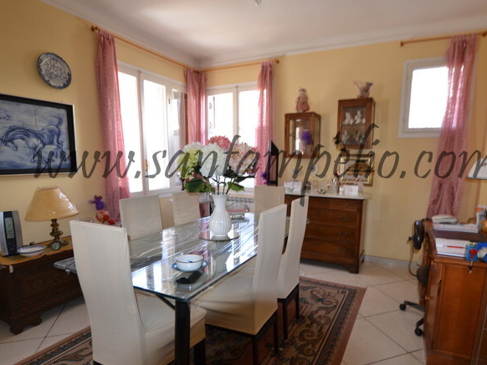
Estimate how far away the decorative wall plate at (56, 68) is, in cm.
257.4
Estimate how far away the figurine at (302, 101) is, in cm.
343.3
